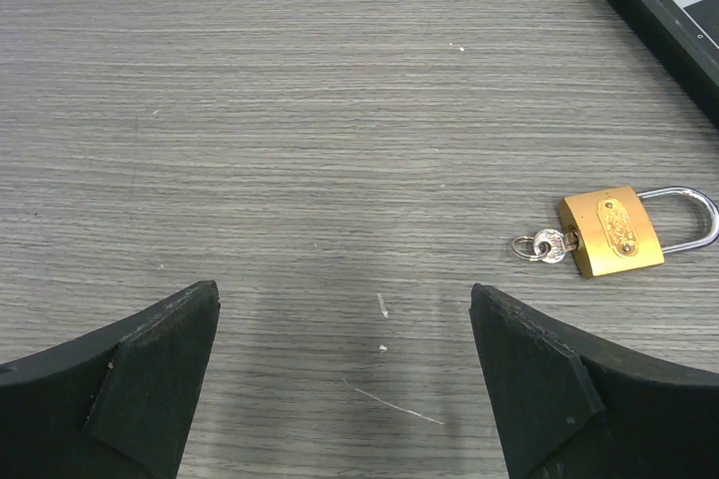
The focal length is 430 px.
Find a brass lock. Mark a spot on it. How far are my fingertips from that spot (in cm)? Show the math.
Where the fingertips would meet: at (342, 293), depth ≈ 14.9 cm
Brass lock: at (608, 237), depth ≈ 17.9 cm
Forward = object depth − fingertip depth = 17.9 − 14.9 = 3.0 cm
Right of the fingertips ≈ 11.1 cm
Down from the fingertips ≈ -2.0 cm
Total distance = √(forward² + right² + down²) = √(3.0² + 11.1² + (-2.0)²) = 11.7 cm
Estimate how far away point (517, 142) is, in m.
0.21
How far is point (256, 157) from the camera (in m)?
0.21
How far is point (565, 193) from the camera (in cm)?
20.0
